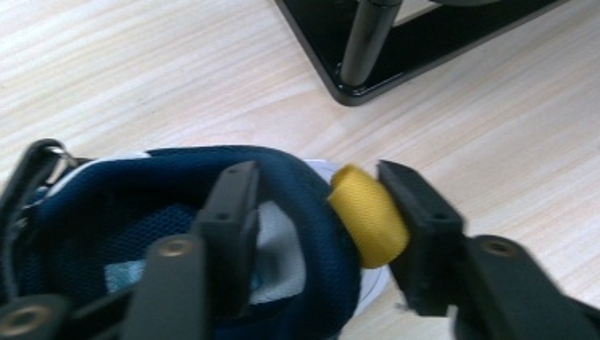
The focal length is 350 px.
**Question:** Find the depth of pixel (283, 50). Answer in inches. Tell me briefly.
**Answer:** In camera coordinates, pixel (283, 50) has a depth of 8.2 in.

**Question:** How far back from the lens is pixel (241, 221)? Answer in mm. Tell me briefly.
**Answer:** In this image, the depth of pixel (241, 221) is roughly 73 mm.

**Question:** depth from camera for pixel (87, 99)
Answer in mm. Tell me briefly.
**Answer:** From where the picture was taken, pixel (87, 99) is about 195 mm away.

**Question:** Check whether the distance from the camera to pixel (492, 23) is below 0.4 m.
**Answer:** Yep

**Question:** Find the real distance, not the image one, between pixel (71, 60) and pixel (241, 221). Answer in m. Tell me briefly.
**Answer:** A string stretched from pixel (71, 60) to pixel (241, 221) would measure 0.192 m.

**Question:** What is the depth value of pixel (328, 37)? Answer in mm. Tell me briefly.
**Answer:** In this image, the depth of pixel (328, 37) is roughly 200 mm.

